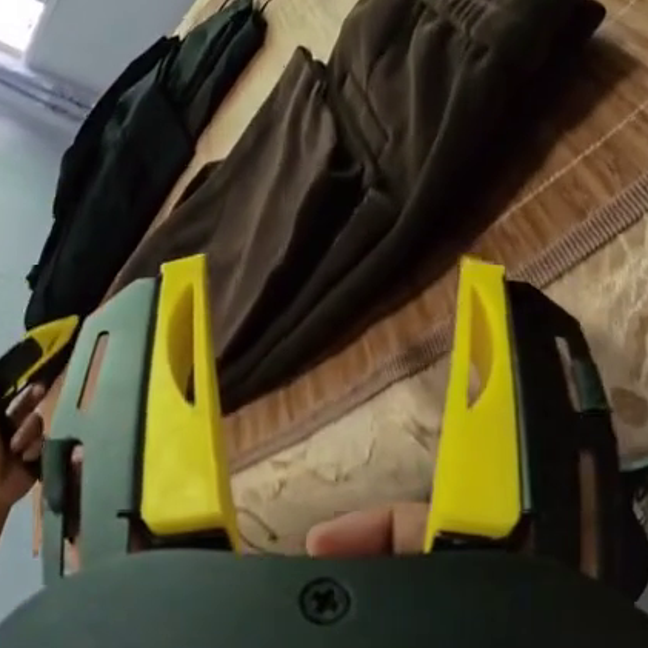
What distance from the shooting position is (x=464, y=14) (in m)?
0.192

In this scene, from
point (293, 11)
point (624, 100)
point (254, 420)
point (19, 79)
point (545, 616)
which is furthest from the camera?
point (19, 79)

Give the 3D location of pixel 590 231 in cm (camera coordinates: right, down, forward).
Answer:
(13.5, -4.4, 18.8)

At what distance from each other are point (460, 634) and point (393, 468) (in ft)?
0.730

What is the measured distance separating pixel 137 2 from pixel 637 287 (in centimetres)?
242.5

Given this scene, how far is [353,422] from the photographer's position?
285mm

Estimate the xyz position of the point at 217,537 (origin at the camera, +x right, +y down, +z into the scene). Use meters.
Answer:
(-0.017, 0.035, 0.065)

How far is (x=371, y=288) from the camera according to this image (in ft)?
0.873

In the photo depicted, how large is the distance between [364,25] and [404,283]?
0.691 feet

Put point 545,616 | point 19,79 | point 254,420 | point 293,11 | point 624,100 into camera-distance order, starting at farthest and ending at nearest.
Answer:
point 19,79, point 293,11, point 254,420, point 624,100, point 545,616

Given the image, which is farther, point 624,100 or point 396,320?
point 396,320

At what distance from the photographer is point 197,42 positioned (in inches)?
27.15

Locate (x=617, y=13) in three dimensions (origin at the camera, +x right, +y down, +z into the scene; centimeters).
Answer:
(18.6, -19.0, 18.4)

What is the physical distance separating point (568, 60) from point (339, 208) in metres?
0.182

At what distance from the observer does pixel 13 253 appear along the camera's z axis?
166.5cm

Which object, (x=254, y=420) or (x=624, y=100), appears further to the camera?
(x=254, y=420)

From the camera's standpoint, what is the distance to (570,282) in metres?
0.193

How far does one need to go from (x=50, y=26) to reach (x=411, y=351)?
8.549 feet

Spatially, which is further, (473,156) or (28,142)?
(28,142)

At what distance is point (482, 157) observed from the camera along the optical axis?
0.245m

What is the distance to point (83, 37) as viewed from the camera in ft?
5.754

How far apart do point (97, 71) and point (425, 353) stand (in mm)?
2549

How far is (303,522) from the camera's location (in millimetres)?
309
